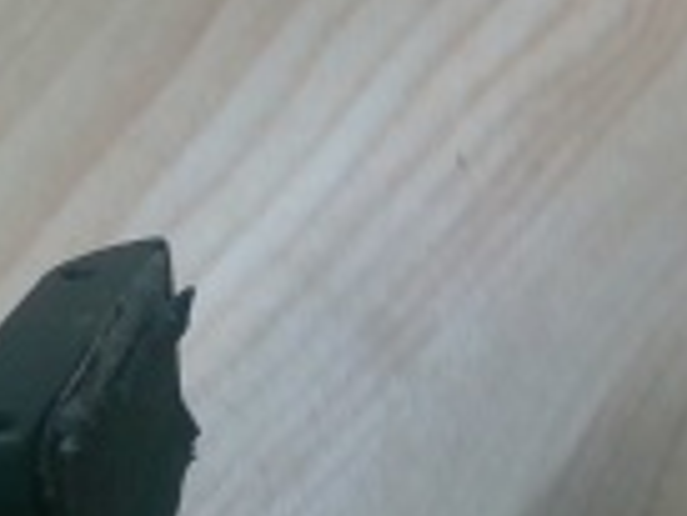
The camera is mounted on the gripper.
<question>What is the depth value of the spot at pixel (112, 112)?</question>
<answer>The camera is 18.3 cm from the spot at pixel (112, 112).</answer>
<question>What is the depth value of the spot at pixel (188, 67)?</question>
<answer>The camera is 18.2 cm from the spot at pixel (188, 67).</answer>
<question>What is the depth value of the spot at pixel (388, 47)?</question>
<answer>The camera is 17.0 cm from the spot at pixel (388, 47).</answer>
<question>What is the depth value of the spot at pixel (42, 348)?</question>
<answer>The camera is 8.7 cm from the spot at pixel (42, 348).</answer>
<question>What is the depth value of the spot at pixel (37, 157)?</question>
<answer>The camera is 18.5 cm from the spot at pixel (37, 157).</answer>
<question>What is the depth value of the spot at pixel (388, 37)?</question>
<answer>The camera is 17.1 cm from the spot at pixel (388, 37).</answer>
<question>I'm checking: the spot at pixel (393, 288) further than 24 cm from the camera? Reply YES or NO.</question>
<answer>NO</answer>
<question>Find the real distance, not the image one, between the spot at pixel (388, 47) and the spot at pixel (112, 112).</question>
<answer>I get 4.7 cm.</answer>
